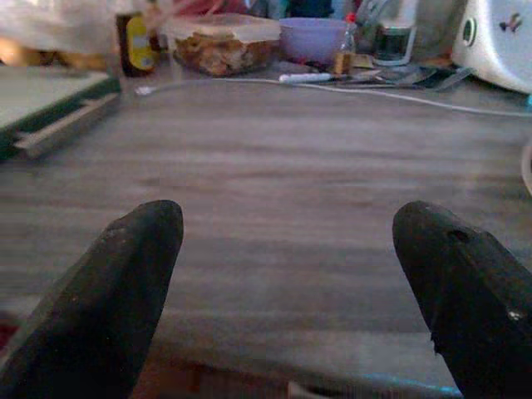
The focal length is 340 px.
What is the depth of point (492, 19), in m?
0.41
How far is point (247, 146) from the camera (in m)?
0.28
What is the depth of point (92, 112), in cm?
32.0
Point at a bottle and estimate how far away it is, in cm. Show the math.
Position in the image: (137, 60)
Endpoints: (119, 40), (147, 36)
Span in the image = sqrt((147 - 119)^2 + (40 - 36)^2) = 28 px
Real span: about 3.8 cm
Distance = focal length * real span / span in the image = 340 * 3.8 / 28 = 46.1 cm
